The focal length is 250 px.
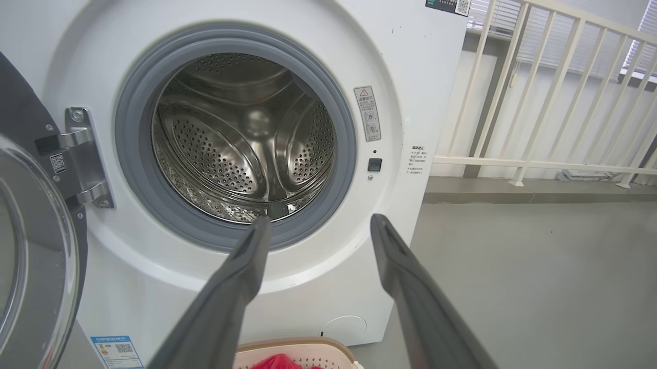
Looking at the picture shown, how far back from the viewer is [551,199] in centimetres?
157.6

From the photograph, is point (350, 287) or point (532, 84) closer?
point (350, 287)

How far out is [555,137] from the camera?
1616mm

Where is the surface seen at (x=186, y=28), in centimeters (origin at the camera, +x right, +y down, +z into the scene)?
(-17.1, -20.3, 28.6)

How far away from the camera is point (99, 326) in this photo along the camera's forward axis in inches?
16.54

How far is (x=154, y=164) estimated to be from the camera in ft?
1.215

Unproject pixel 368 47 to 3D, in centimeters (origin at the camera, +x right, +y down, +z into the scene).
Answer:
(5.1, -19.9, 32.6)

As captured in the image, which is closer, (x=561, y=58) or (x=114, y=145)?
(x=114, y=145)

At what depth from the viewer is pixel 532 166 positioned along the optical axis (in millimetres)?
1597

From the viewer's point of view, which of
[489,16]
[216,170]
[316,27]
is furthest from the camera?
[489,16]

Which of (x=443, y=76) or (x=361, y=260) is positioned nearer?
(x=443, y=76)

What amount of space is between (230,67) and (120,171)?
1.255 feet

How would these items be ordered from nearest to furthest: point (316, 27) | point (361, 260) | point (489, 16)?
point (316, 27) → point (361, 260) → point (489, 16)

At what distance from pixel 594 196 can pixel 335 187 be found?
216.3cm

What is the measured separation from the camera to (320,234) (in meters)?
0.450

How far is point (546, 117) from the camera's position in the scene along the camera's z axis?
1.483 meters

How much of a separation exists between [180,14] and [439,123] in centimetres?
37.2

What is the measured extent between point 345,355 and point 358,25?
1.729ft

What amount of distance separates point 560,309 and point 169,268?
3.611 feet

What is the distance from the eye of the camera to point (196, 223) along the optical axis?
1.352ft

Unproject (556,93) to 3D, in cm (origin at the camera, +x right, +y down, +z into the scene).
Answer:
(134.4, -63.0, 142.9)

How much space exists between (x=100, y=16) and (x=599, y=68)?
232.3 cm

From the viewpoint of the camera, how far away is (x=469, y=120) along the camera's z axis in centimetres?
155.2
